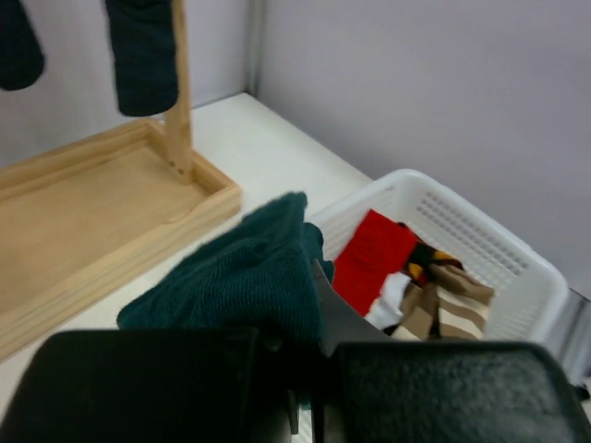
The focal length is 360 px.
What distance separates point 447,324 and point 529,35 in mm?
380

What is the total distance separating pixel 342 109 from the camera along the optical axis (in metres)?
0.710

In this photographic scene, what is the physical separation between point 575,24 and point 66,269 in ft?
2.248

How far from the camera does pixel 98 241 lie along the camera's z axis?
48.6 centimetres

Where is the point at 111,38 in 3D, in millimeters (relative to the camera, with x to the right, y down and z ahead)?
(-189, -184, 357)

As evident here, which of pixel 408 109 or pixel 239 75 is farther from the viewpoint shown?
pixel 239 75

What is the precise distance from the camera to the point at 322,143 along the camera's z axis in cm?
78.5

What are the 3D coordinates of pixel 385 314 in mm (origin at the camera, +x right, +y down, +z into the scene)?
(104, 113, 441)

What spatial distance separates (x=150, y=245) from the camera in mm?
449

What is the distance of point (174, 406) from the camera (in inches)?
1.21

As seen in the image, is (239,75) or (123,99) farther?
(239,75)

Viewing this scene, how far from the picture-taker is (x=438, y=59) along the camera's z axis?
21.43 inches

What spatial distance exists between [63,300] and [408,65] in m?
0.583

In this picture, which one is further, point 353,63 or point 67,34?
point 353,63

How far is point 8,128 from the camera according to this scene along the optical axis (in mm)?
544

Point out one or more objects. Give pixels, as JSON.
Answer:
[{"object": "dark teal sock", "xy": [241, 277]}]

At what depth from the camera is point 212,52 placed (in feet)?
2.403

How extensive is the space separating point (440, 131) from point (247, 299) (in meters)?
0.590
